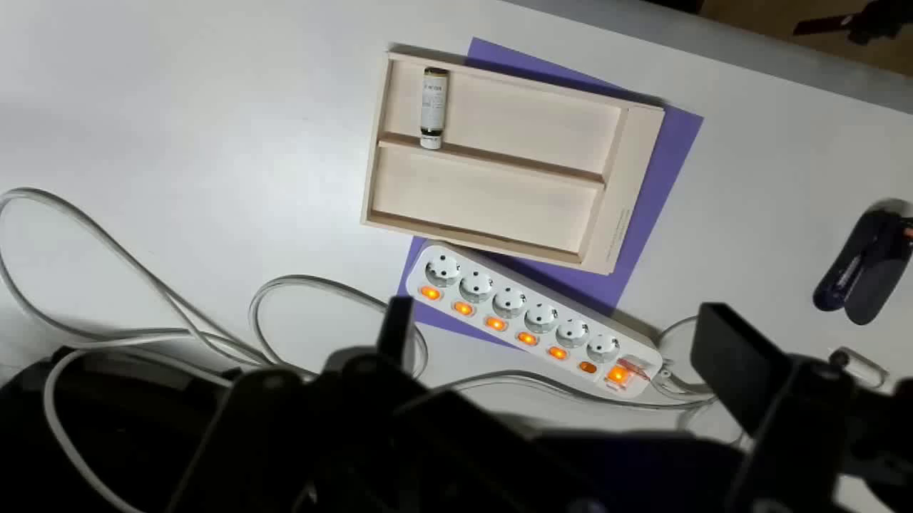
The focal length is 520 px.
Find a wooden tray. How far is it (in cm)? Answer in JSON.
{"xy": [524, 191], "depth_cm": 56.7}
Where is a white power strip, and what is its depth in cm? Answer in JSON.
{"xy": [458, 282], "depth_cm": 58.6}
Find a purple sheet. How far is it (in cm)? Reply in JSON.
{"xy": [594, 289], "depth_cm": 62.5}
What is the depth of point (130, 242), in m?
0.60
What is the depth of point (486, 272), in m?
0.58
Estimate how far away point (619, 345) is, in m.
0.61
